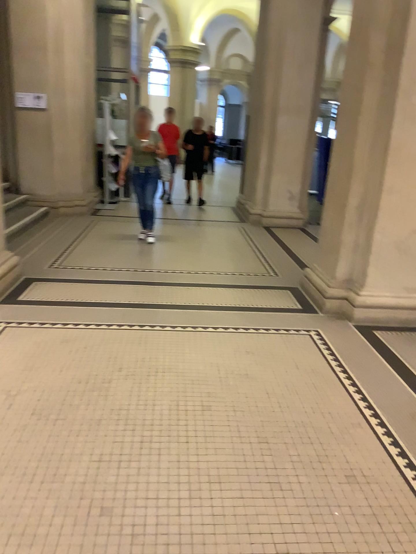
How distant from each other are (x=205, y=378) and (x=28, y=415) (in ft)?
3.33

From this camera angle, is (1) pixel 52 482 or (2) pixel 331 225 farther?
(2) pixel 331 225

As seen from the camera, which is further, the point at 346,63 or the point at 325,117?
the point at 325,117

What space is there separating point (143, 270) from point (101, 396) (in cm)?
223

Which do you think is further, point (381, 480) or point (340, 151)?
point (340, 151)

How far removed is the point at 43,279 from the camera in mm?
4301

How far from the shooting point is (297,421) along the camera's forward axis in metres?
2.42

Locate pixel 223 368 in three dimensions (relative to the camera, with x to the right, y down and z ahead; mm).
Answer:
(102, 621, 2947)

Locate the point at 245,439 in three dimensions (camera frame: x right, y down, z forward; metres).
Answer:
(0.18, 0.82, 2.25)

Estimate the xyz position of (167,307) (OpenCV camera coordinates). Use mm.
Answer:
(-340, 307, 3885)

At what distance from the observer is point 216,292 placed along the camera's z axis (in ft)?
14.0

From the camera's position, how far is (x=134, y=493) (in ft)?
6.16

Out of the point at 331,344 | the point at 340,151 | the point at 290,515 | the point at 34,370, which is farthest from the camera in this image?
the point at 340,151

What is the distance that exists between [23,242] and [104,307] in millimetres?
1777

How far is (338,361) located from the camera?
10.2 ft

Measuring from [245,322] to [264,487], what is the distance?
1.79 meters

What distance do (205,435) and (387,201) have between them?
2.47 m

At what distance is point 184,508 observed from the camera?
182cm

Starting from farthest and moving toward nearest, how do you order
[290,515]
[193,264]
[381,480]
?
[193,264] → [381,480] → [290,515]

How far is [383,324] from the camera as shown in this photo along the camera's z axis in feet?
12.4

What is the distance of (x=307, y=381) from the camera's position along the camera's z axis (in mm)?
2852

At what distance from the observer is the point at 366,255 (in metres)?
3.79

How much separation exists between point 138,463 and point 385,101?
3.12 m
